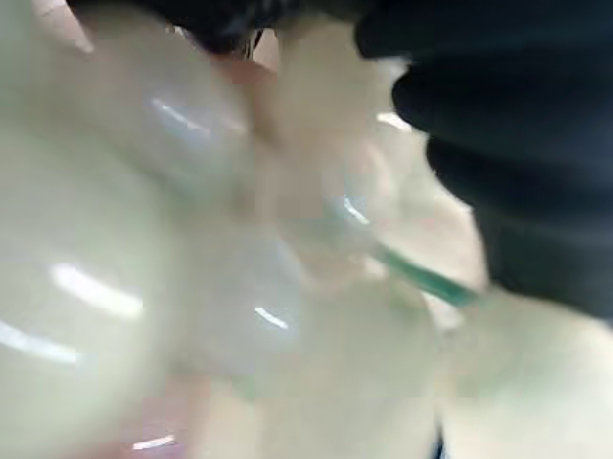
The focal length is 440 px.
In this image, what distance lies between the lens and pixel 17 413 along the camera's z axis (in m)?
0.050

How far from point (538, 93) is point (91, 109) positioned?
0.054 metres

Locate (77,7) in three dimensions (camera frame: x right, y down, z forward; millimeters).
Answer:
(-37, -36, 71)

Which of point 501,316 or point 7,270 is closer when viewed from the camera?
point 7,270

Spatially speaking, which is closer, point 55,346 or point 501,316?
point 55,346

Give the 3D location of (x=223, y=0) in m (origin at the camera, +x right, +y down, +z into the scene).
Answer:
(-0.012, -0.033, 0.066)

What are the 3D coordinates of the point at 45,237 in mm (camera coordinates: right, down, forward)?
(-33, 1, 53)

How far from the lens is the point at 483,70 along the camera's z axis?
0.049 metres

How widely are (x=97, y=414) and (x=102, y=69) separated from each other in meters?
0.049

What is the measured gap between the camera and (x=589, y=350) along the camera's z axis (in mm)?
65

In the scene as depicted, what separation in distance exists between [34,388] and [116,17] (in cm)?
5.6

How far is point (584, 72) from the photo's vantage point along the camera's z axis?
0.043 metres

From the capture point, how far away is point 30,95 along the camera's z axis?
5.6 cm

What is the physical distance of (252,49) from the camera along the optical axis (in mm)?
82

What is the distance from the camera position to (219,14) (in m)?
0.068

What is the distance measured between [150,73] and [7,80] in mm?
19

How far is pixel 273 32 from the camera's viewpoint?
90 millimetres

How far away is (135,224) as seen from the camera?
5.9 cm

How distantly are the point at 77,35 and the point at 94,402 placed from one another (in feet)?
0.166

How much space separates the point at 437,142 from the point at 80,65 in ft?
0.167
